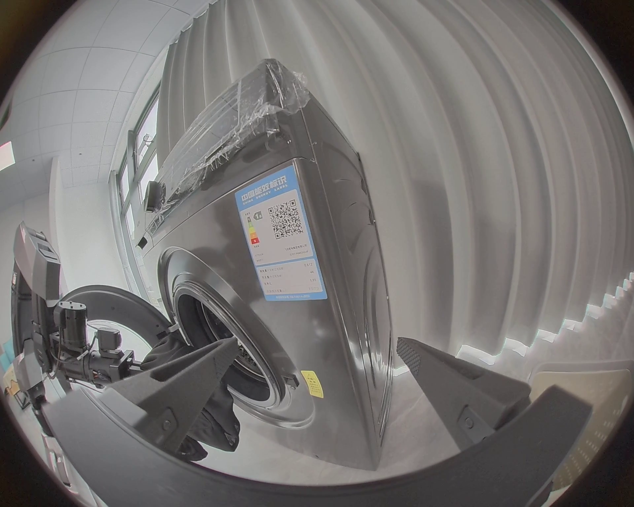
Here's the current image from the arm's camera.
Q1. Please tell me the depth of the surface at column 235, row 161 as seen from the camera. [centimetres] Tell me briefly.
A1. It's 13.6cm away.

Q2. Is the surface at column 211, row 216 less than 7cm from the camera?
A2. No

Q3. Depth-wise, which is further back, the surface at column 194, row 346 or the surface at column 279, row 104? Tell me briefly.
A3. The surface at column 194, row 346 is farther.

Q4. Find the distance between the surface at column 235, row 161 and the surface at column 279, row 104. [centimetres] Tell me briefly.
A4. Estimated: 6.3cm.

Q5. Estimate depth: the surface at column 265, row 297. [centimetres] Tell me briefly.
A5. 16.6cm from the camera.

